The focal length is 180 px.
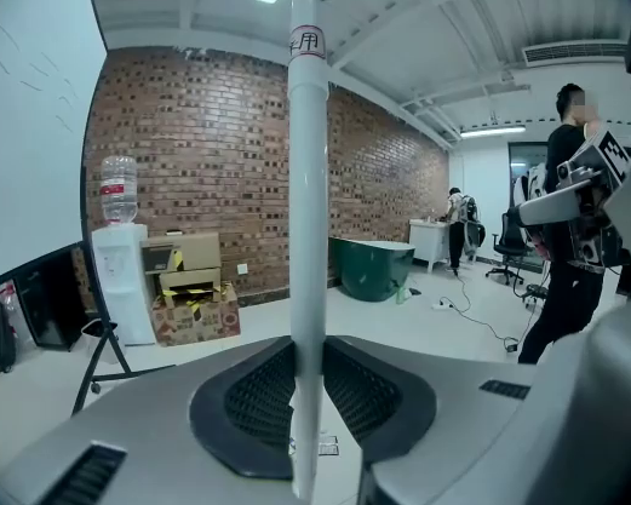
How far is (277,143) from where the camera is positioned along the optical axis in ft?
4.886

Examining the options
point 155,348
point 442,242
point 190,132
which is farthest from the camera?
point 442,242

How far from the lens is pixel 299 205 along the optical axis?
9.8 centimetres

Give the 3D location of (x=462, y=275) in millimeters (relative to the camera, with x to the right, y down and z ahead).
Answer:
(2350, 397, 2510)

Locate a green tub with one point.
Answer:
(372, 267)

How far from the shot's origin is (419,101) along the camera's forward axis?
1.996 m

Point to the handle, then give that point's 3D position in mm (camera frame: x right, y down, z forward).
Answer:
(307,239), at (-5, -7, 99)

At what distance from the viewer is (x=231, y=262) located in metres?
1.514

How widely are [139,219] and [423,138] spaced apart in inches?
164.15

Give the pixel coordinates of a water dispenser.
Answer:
(119, 263)

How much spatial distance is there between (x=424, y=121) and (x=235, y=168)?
143.46 inches

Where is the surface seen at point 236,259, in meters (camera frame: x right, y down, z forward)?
(-0.692, 0.069, 1.533)

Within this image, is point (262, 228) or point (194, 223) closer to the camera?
point (194, 223)

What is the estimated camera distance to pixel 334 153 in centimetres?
182.5

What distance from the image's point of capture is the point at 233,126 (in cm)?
124.9

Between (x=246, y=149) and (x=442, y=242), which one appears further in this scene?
(x=442, y=242)

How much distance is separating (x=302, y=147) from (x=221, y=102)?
1759 millimetres

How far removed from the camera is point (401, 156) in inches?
96.38

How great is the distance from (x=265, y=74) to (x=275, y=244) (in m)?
1.657

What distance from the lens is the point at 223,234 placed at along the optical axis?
4.682ft
